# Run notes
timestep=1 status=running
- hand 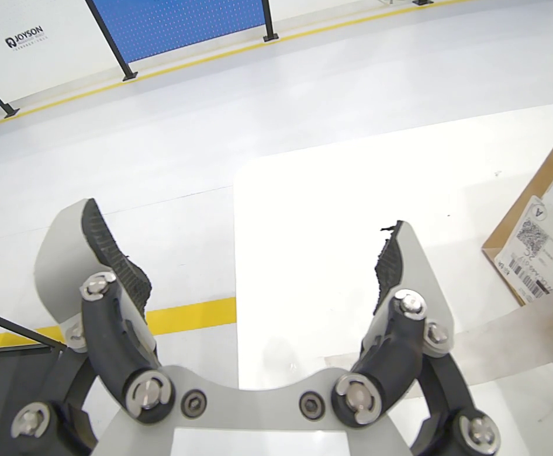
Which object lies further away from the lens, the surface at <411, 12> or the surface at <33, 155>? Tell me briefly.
The surface at <411, 12> is further.
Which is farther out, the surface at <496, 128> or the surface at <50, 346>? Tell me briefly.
the surface at <50, 346>
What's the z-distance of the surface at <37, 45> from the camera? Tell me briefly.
The surface at <37, 45> sits about 2.12 m away.
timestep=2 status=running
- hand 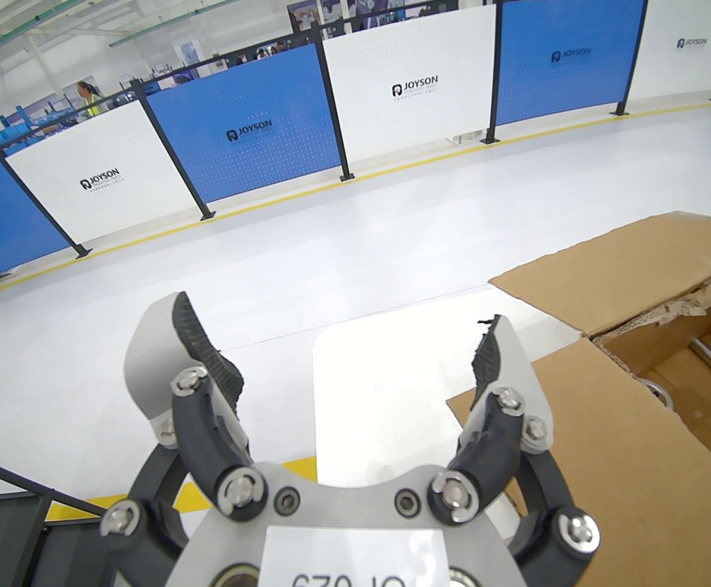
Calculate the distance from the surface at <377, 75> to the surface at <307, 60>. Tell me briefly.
About 0.58 m.
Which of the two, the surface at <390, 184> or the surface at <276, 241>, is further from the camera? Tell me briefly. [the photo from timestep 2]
The surface at <390, 184> is farther.
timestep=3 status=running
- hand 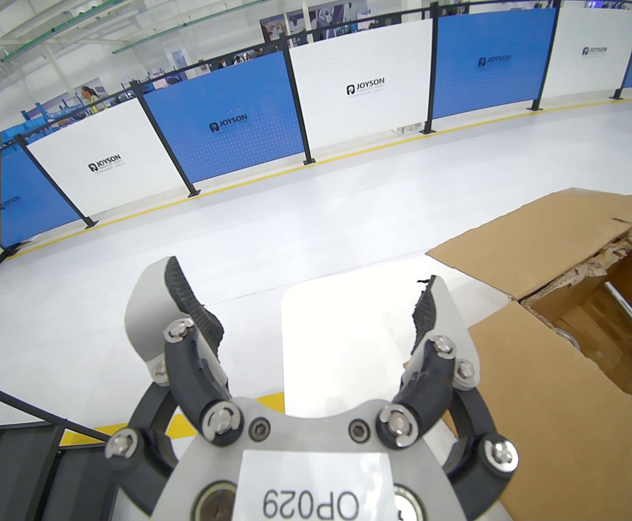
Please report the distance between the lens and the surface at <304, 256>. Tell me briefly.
Looks like 1.55 m.
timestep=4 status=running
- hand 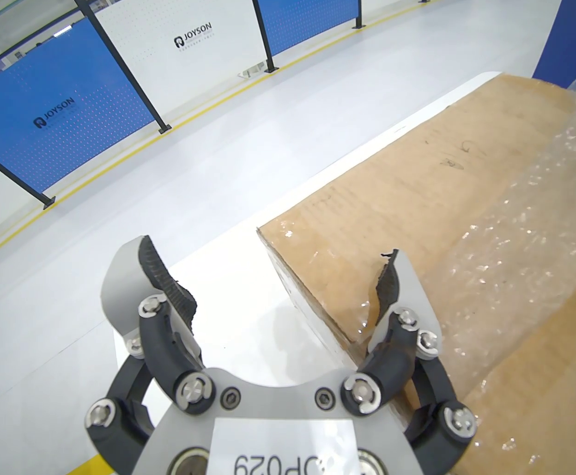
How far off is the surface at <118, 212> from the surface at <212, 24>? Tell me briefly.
~1.98 m
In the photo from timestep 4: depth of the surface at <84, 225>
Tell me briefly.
Maybe 1.63 m.
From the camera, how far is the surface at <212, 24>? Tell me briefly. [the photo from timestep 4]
Around 2.02 m.
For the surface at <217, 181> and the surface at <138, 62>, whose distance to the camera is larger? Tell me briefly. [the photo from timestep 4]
The surface at <138, 62> is the more distant one.
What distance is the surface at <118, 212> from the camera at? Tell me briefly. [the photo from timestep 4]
I'd say 1.62 m.
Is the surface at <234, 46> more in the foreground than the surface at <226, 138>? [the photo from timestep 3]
no
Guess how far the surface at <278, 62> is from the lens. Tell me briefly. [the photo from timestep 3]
Approximately 2.13 m.
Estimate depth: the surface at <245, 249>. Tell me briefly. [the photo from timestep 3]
It's about 1.75 m away.
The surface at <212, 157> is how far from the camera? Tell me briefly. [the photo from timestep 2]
Roughly 2.47 m from the viewpoint.
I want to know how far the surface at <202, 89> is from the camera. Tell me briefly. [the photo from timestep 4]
It's 2.28 m away.
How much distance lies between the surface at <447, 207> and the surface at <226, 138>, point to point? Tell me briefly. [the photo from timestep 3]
Close to 2.24 m.
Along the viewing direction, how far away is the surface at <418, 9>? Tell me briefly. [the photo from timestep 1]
Around 2.40 m.
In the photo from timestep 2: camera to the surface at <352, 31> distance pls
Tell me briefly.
Somewhere near 2.18 m.
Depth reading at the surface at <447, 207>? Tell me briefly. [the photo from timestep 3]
Depth: 1.65 m.
